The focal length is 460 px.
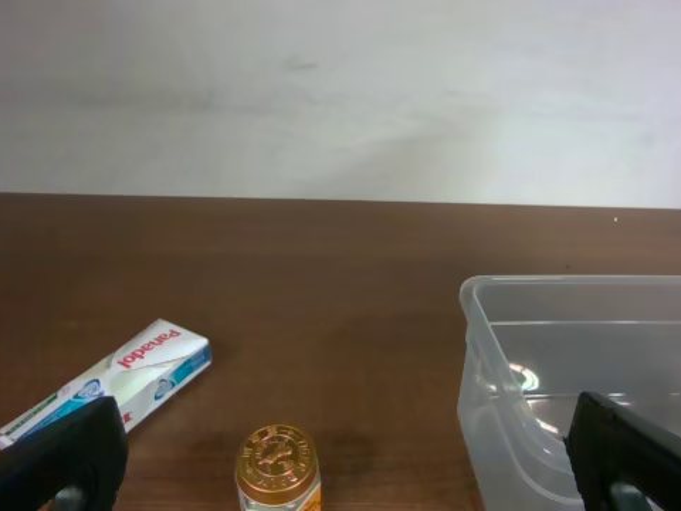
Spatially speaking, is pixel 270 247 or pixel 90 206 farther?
pixel 90 206

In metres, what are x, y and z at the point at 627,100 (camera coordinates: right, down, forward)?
(0.372, -0.201, 0.582)

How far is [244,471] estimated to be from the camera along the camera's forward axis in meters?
0.220

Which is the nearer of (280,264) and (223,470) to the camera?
(223,470)

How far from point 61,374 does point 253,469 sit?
0.668 feet

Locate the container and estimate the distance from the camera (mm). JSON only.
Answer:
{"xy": [634, 293], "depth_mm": 287}

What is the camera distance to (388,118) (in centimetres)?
59.6

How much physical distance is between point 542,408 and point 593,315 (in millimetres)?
75

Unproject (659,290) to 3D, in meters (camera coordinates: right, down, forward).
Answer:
(0.203, 0.022, 0.286)

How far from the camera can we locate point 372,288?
1.485ft

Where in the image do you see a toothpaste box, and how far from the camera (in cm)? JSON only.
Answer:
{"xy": [111, 383], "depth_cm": 29.2}

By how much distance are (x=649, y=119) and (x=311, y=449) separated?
24.52 inches

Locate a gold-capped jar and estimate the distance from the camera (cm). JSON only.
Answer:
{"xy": [277, 466], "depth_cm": 22.1}

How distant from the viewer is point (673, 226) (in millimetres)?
603

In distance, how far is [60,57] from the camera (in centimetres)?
56.1

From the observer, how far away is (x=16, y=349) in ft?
1.187

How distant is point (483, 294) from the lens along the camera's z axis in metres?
0.282

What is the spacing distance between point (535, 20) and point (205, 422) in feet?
1.832

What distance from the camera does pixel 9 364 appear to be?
34.9 cm

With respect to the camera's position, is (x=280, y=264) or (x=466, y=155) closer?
(x=280, y=264)
